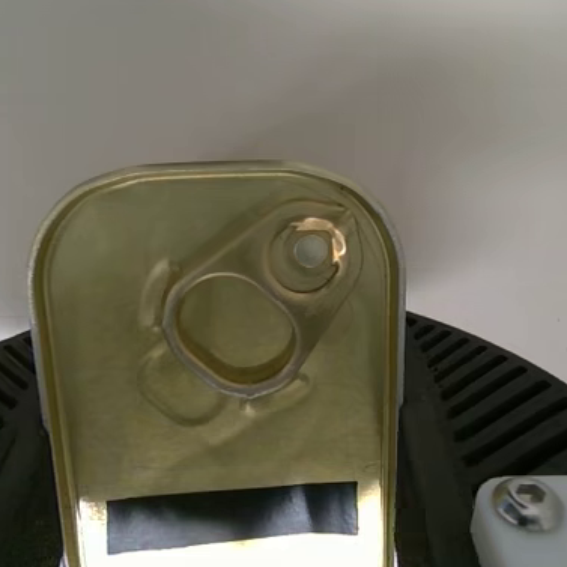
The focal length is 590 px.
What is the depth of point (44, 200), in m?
0.143
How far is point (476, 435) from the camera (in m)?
0.081
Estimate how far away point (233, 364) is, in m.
0.086
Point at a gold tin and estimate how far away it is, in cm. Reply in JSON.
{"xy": [215, 303], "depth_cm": 8.4}
